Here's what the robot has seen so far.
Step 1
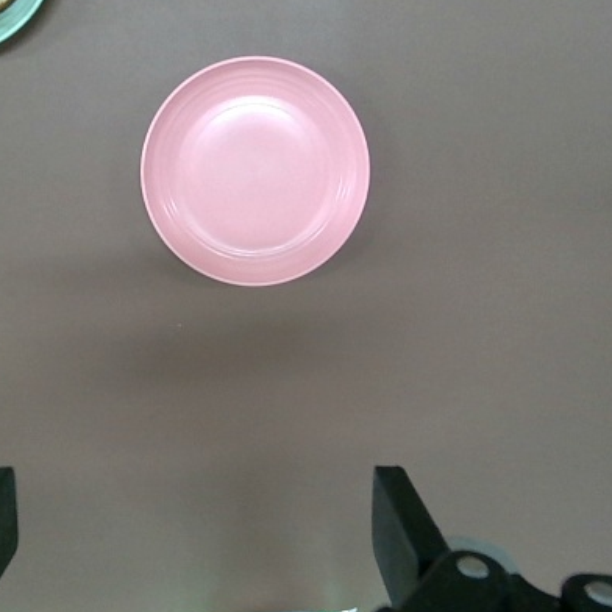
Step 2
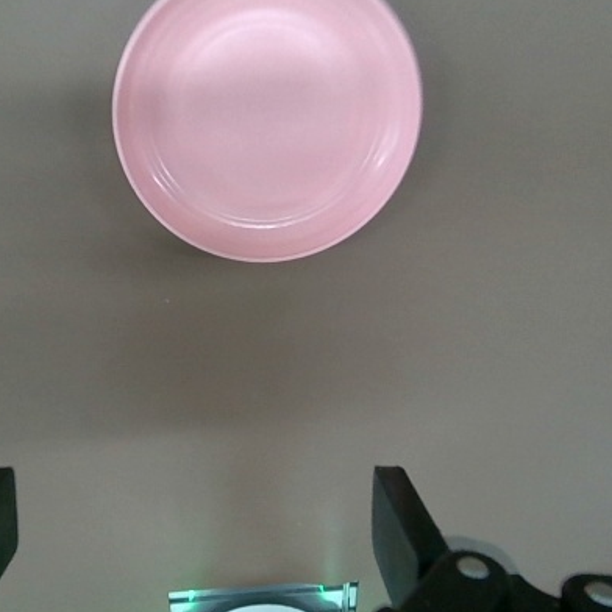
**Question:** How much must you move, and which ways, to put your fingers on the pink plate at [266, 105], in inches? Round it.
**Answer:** right 1, up 5, forward 10

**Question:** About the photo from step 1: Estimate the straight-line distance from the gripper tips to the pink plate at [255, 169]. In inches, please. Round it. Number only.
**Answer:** 16

